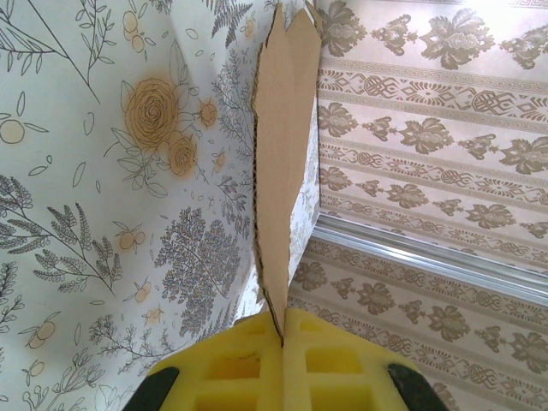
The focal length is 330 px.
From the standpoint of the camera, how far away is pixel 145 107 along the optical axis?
0.613 ft

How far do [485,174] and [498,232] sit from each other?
0.14 metres

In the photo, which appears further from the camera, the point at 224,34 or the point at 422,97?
the point at 422,97

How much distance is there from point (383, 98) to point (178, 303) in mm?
370

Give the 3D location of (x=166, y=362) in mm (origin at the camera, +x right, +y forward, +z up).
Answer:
(-22, 66, -31)

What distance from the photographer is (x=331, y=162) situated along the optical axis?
600 millimetres

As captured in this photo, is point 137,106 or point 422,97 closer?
point 137,106

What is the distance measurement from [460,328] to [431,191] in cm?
26.3

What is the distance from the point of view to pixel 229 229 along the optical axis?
1.077 ft

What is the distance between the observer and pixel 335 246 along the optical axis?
2.409 feet

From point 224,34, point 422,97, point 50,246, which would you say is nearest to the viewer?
point 50,246

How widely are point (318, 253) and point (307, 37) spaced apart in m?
0.47

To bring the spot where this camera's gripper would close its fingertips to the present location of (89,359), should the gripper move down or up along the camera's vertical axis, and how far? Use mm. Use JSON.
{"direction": "down", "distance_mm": 58}

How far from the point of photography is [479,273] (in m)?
0.63

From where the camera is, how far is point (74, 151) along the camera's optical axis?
0.506 ft

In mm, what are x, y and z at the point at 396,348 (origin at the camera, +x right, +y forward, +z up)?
(215, 595, -257)

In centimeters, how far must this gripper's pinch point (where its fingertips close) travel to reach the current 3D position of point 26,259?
12.5

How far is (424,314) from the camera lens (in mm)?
626

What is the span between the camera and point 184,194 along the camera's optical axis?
0.24 meters

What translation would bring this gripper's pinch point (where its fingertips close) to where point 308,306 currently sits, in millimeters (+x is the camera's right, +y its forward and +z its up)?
(61, 568, -164)

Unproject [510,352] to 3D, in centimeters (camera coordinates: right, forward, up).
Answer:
(40.4, 57.1, -25.3)

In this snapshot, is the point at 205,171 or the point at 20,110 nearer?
the point at 20,110

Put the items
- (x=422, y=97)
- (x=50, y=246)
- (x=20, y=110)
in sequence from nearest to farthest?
(x=20, y=110)
(x=50, y=246)
(x=422, y=97)

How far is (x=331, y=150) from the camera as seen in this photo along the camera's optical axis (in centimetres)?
57.6

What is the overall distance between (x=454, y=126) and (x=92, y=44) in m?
0.44

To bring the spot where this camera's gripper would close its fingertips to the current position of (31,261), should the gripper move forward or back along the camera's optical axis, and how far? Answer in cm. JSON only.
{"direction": "forward", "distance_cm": 5.5}
